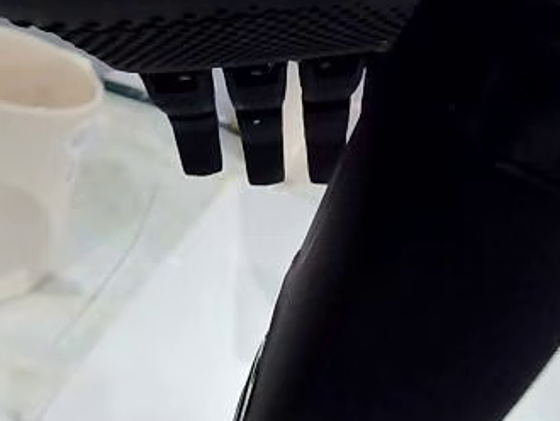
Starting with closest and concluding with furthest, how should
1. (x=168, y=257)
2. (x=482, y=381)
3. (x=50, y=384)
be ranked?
(x=482, y=381)
(x=50, y=384)
(x=168, y=257)

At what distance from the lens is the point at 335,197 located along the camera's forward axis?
58mm

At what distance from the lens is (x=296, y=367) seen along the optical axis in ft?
0.205

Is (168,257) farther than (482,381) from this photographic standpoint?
Yes

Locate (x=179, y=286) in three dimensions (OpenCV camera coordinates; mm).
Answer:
(-65, 49, 338)

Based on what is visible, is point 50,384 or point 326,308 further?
point 50,384

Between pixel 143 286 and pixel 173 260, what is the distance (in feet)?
0.121

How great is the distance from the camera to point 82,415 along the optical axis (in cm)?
24.4

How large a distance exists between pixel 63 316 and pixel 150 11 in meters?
0.250

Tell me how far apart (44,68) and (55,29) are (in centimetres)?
21.8

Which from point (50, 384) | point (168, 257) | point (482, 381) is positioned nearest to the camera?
point (482, 381)

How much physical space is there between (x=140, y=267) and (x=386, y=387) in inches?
11.42

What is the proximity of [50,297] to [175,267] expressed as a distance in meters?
0.084

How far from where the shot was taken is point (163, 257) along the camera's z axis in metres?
0.351

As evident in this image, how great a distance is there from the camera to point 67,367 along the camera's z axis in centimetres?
25.8

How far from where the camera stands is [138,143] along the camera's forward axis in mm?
439

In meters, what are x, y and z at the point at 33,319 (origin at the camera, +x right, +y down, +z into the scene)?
(-0.124, 0.055, 0.271)

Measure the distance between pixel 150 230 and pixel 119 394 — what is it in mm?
129

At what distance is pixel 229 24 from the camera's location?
6.8cm

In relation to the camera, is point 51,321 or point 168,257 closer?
point 51,321

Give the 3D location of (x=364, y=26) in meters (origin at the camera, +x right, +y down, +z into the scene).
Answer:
(0.011, -0.025, 0.069)

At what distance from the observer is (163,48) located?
0.074m

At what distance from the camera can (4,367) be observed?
0.246 m
